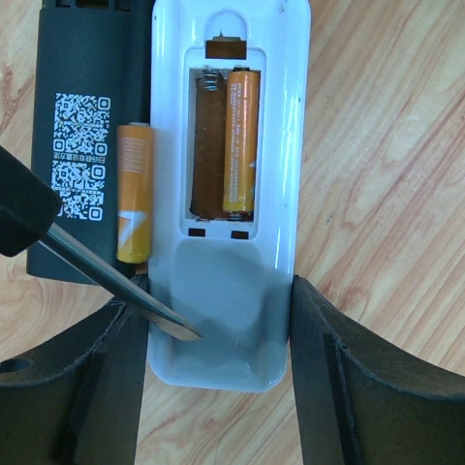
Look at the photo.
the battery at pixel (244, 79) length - 4.2 cm.
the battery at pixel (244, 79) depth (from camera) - 12.2 cm.
